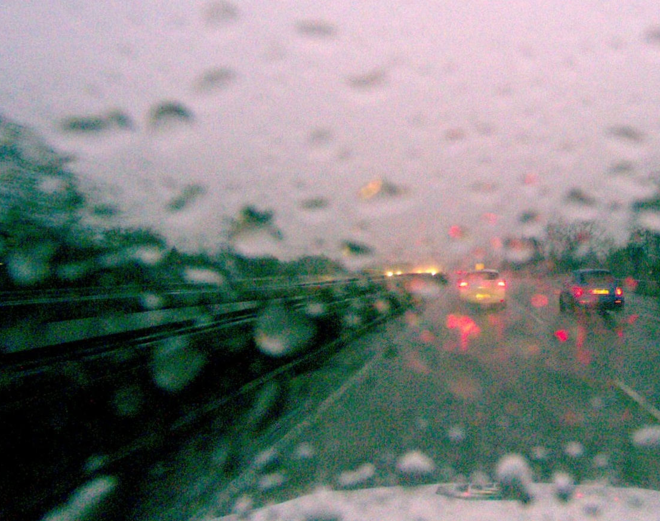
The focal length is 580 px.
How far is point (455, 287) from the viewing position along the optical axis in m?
19.2

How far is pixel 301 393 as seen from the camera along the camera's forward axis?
7502mm

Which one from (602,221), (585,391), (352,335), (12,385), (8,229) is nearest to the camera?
(12,385)

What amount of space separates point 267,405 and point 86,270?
28817 millimetres

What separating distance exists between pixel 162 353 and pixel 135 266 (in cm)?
3210

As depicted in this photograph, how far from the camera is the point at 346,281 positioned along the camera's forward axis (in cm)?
1798

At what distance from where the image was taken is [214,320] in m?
9.63

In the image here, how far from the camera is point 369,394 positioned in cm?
711

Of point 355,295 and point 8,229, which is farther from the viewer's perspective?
point 8,229

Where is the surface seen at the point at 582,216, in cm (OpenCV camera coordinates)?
(738, -130, 1578)

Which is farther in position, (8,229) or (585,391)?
(8,229)

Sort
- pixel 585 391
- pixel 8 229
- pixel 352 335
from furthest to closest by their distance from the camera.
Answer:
pixel 8 229 → pixel 352 335 → pixel 585 391

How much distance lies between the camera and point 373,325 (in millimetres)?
15181

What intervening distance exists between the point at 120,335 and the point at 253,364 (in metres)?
2.82

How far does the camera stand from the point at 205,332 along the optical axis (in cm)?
904

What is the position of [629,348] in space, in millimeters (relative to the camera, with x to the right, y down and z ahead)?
(8580, 2520, 15095)

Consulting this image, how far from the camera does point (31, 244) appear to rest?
2994 centimetres

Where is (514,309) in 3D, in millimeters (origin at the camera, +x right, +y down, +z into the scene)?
(6247, 1639, 18693)

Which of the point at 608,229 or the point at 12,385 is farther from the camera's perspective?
the point at 608,229

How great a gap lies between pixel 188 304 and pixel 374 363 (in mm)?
3092

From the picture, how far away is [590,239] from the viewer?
15667mm

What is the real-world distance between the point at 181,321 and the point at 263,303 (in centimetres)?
281

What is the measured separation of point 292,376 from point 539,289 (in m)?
9.97
